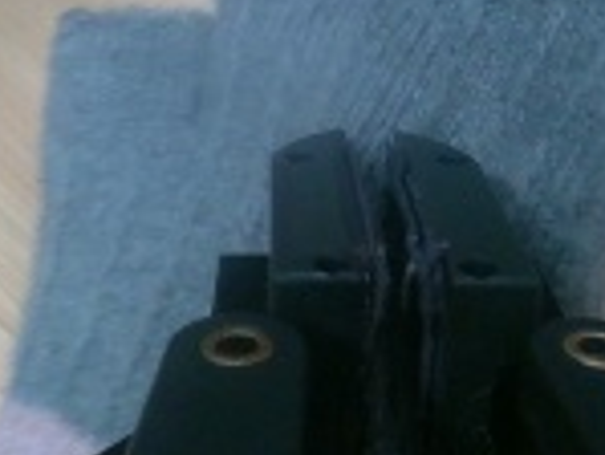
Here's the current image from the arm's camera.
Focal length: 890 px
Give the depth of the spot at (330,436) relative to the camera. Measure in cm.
approx. 8.0 centimeters
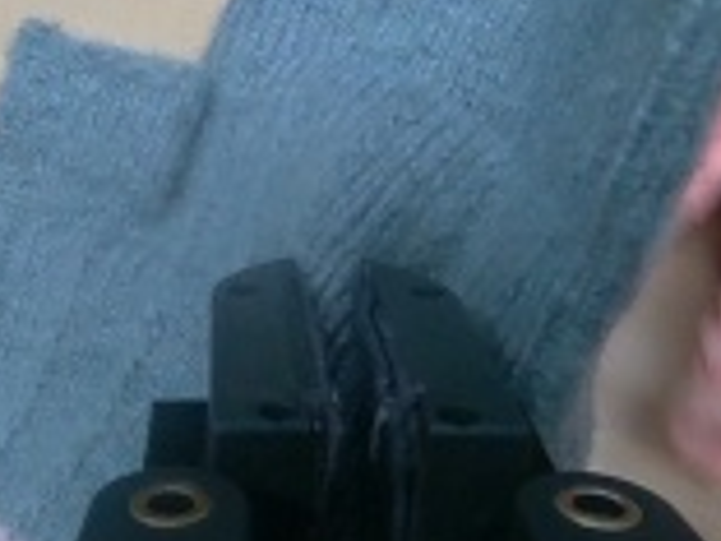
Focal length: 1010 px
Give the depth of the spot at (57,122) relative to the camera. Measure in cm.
approx. 11.8 centimeters
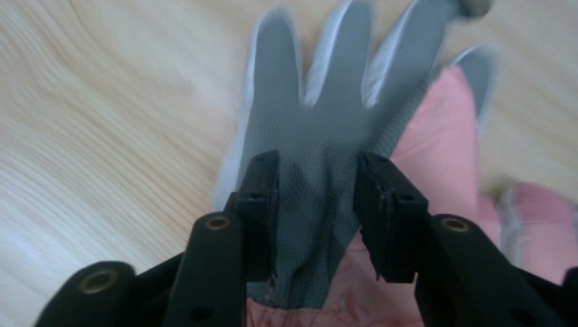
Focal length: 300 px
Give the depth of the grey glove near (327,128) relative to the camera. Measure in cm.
approx. 10.0 centimeters
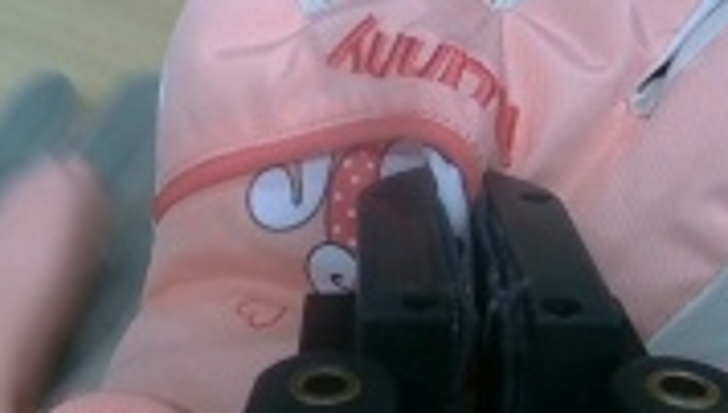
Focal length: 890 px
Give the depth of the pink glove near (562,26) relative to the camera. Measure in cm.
approx. 14.4 centimeters
